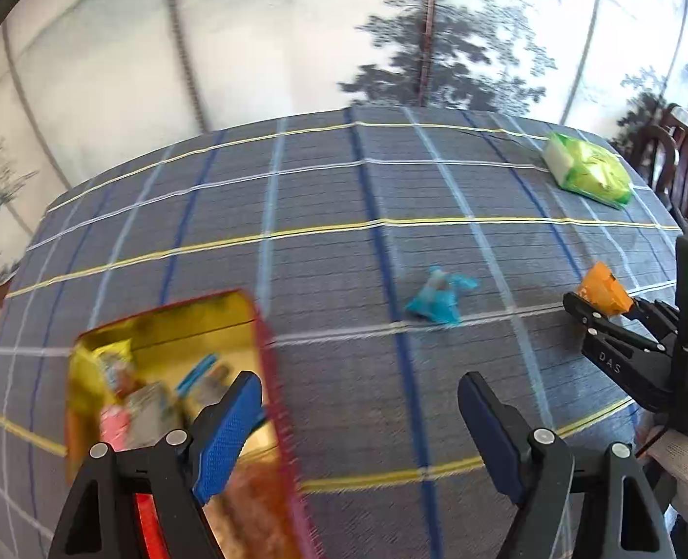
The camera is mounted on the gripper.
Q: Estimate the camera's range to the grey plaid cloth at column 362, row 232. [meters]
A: Around 0.282 meters
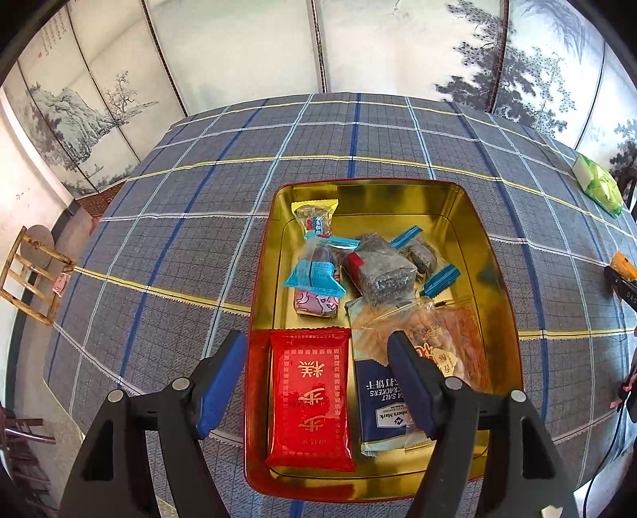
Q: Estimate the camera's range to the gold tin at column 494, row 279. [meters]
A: Around 0.150 meters
